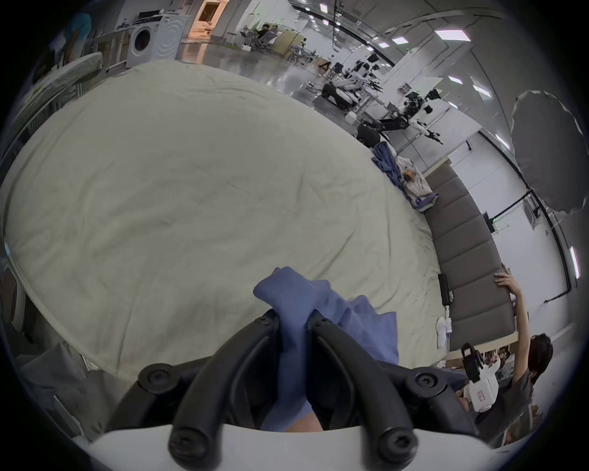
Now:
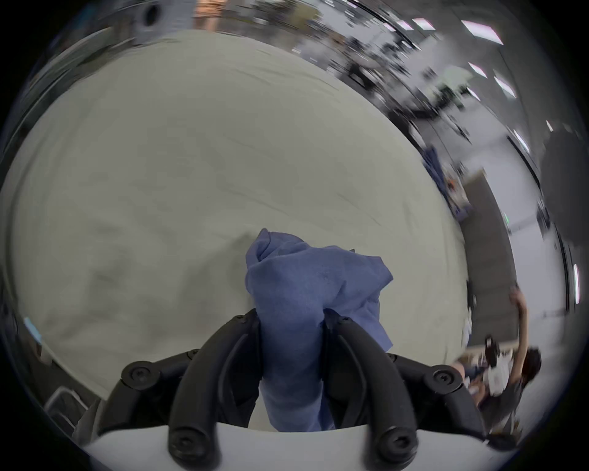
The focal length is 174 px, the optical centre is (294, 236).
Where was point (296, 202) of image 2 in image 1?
[147, 174]
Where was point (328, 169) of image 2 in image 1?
[192, 150]
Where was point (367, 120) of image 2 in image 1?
[283, 116]
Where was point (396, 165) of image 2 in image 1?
[306, 149]
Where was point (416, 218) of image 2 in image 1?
[321, 193]
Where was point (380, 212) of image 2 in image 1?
[244, 181]
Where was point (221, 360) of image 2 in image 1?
on the gripper
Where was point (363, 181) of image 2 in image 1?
[234, 157]
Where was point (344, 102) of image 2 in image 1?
[259, 104]
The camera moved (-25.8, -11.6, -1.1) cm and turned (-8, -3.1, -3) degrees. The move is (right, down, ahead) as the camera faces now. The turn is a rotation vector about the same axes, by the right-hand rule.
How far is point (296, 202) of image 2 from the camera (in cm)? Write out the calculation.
Match in image 1: (147, 174)
Lens distortion: too large to triangulate
Estimated depth ≈ 24.1 cm
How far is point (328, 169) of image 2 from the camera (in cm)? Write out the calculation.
Match in image 1: (192, 150)
Lens distortion: too large to triangulate
Estimated depth ≈ 30.0 cm
